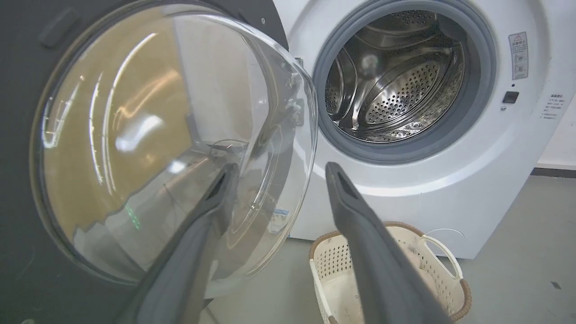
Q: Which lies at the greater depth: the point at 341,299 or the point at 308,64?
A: point at 341,299
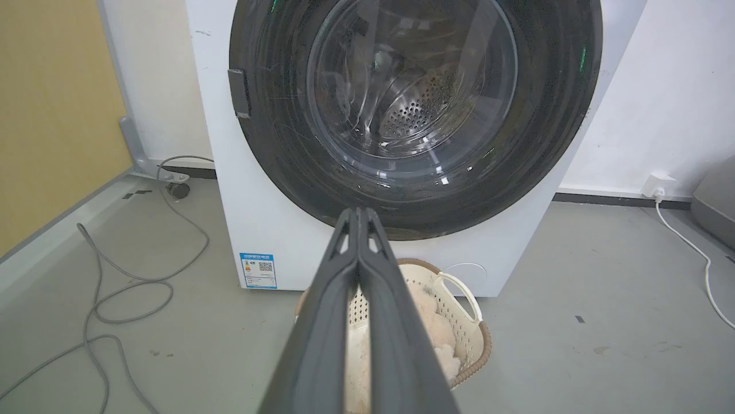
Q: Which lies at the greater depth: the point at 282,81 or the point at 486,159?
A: point at 486,159
